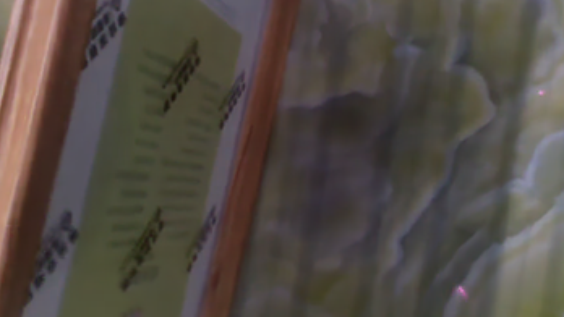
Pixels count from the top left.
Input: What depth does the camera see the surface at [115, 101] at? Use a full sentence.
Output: The estimated depth of the surface at [115, 101] from the camera is 269 millimeters.
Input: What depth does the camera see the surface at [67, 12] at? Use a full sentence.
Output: The estimated depth of the surface at [67, 12] from the camera is 213 millimeters.
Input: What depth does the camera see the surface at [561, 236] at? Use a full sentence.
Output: The estimated depth of the surface at [561, 236] from the camera is 467 millimeters.
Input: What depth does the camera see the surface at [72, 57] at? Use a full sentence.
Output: The estimated depth of the surface at [72, 57] from the camera is 221 millimeters.
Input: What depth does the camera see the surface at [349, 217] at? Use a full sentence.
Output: The estimated depth of the surface at [349, 217] from the camera is 463 millimeters.
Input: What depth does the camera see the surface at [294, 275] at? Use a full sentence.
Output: The estimated depth of the surface at [294, 275] from the camera is 461 millimeters.
